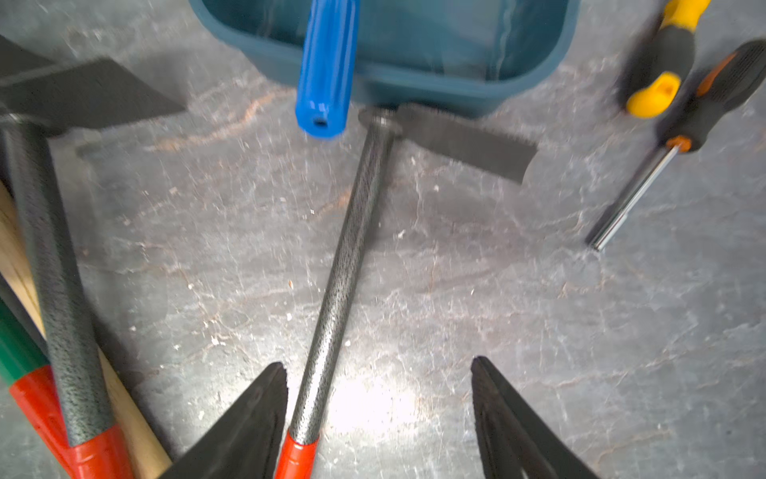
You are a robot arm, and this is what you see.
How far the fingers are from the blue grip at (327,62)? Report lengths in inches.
5.3

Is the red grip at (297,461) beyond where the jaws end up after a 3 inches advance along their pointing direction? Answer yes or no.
no

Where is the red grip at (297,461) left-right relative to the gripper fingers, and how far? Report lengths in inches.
2.3 left

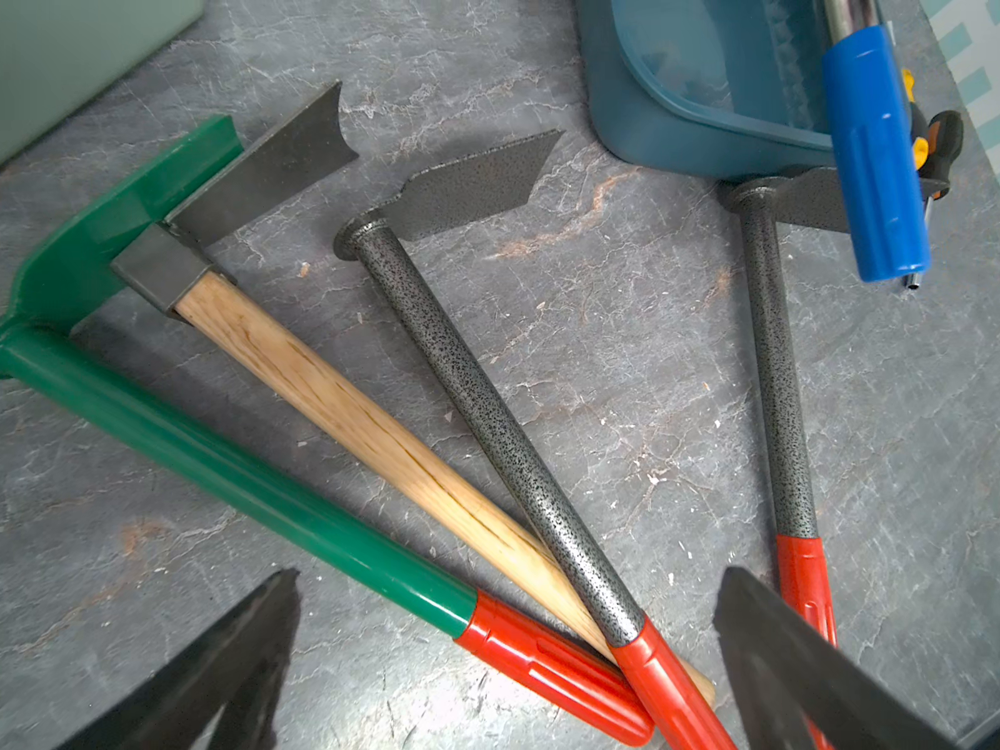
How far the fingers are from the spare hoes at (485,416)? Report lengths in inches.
4.4

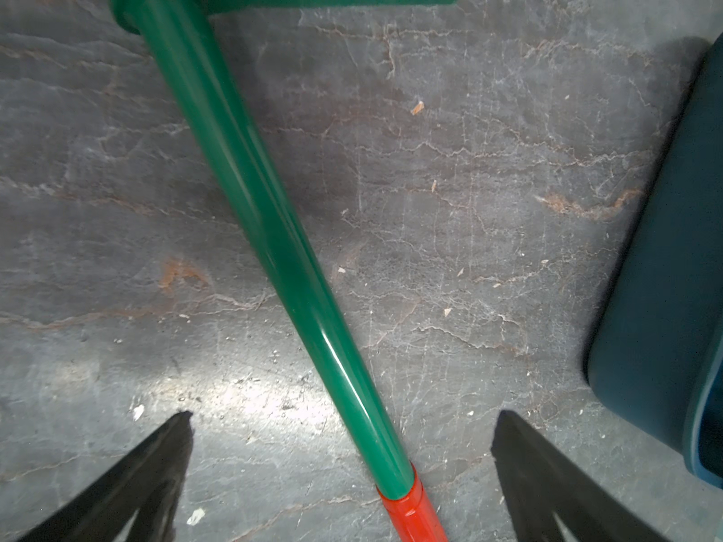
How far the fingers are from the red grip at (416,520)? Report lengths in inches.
4.7

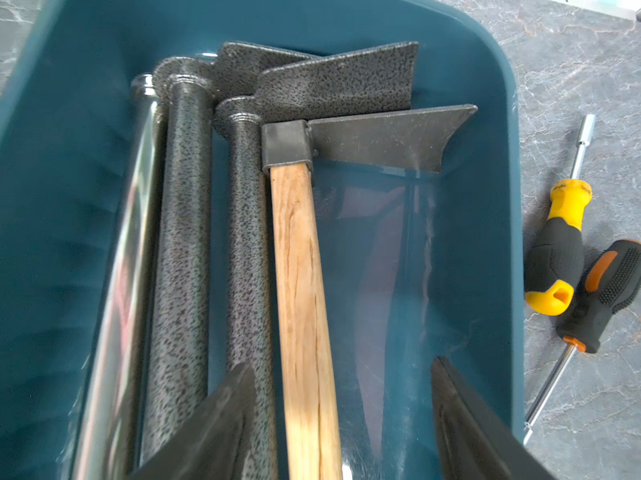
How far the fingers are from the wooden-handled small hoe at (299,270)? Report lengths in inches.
2.4

